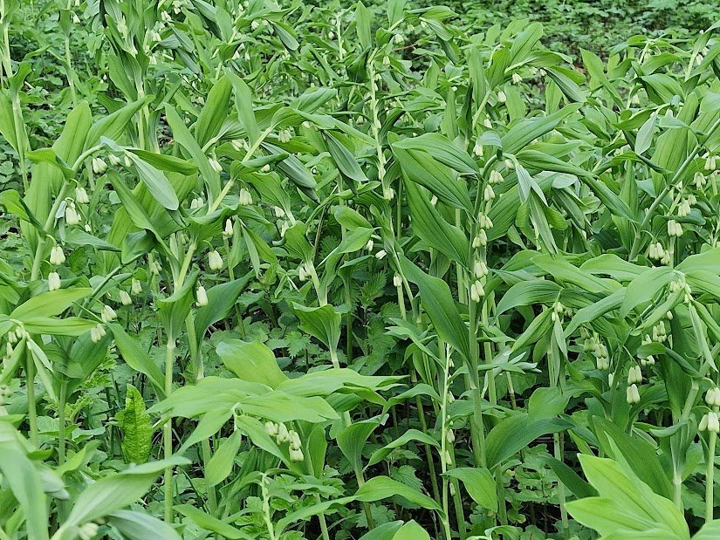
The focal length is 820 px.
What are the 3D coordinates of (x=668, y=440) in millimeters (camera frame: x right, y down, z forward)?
(686, 380, 1801)

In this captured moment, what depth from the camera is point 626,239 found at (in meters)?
2.10

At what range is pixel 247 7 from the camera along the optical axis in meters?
3.31

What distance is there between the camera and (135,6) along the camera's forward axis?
278cm

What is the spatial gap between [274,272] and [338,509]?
91 centimetres

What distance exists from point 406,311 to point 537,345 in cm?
71

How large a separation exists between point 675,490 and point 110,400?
1585 millimetres

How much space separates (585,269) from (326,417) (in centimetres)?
66

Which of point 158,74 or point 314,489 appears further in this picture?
point 158,74

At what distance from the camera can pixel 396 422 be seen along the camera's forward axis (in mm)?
2554

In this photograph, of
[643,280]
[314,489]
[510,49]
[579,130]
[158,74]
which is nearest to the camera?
[643,280]

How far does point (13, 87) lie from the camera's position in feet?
9.49

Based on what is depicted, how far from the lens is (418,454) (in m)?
2.76

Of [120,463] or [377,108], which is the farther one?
[377,108]

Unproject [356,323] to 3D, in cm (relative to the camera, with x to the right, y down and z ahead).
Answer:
(-1, 20, 302)

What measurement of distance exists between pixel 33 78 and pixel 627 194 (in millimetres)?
4088

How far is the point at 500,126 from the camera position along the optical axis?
259cm

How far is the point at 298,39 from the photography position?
4.09 meters

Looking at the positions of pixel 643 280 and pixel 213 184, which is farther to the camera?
pixel 213 184

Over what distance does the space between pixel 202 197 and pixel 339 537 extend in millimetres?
957

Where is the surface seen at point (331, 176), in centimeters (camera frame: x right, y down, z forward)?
(-9, -28, 244)

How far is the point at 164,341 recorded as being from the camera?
2.74 m

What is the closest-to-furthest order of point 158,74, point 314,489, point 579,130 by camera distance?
point 314,489
point 579,130
point 158,74
